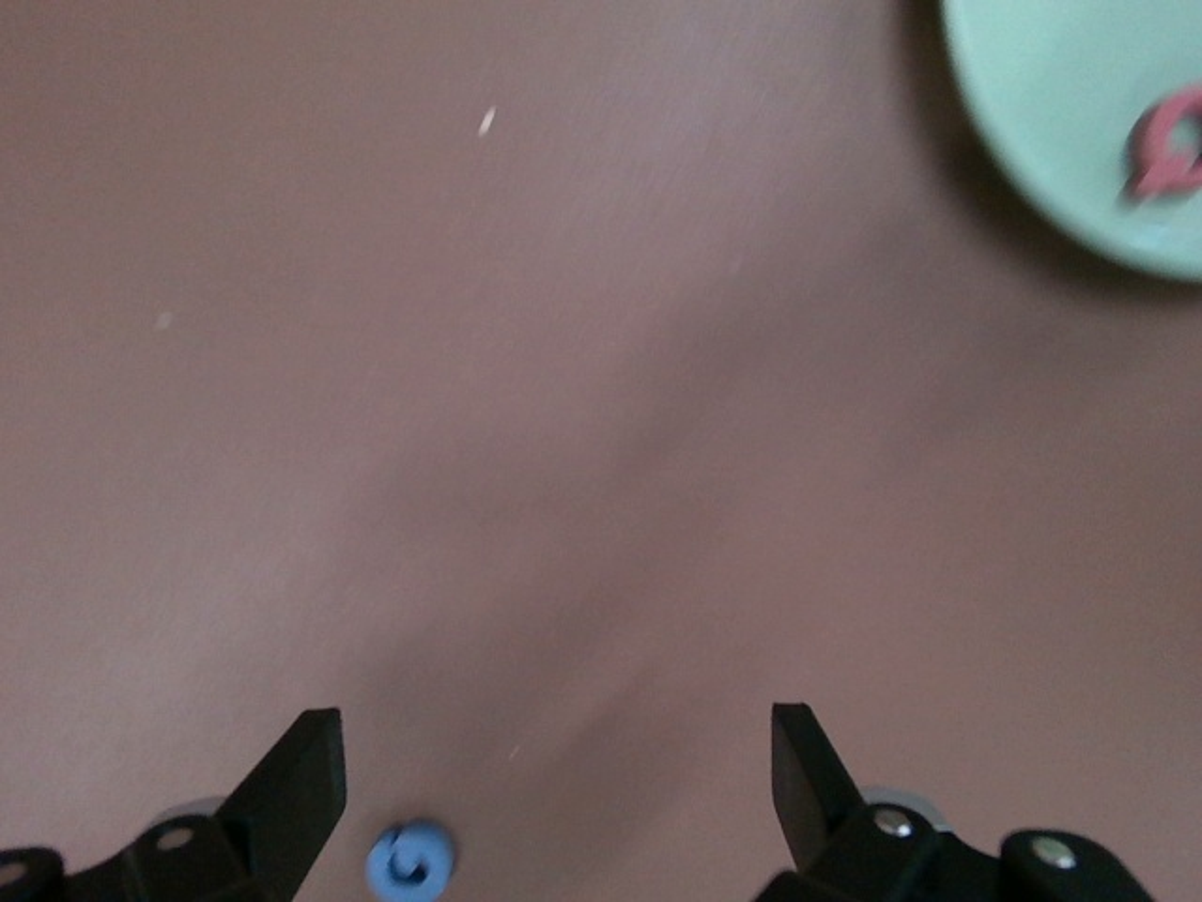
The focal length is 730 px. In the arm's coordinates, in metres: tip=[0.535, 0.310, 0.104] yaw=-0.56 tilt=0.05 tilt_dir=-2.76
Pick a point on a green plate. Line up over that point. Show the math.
Green plate: pixel (1058, 76)
Where the gripper would land: (581, 568)
Gap right in the image ≈ 0.161 m
Gap up in the image ≈ 0.168 m
Image right, in the arm's axes = (cos(yaw), sin(yaw)) = (cos(-0.56), sin(-0.56)) = (0.847, -0.531)
Image up, in the arm's axes = (-sin(yaw), cos(yaw)) = (0.531, 0.847)
Move = gap right × image right + gap up × image up = 0.161 × (0.847, -0.531) + 0.168 × (0.531, 0.847) = (0.226, 0.057) m
New position = tip + move = (0.535, 0.310) + (0.226, 0.057) = (0.761, 0.367) m
Distance to move = √(0.226² + 0.057²) = 0.233 m
Lined up already (within 0.02 m)? 0.233 ≥ 0.02, so no
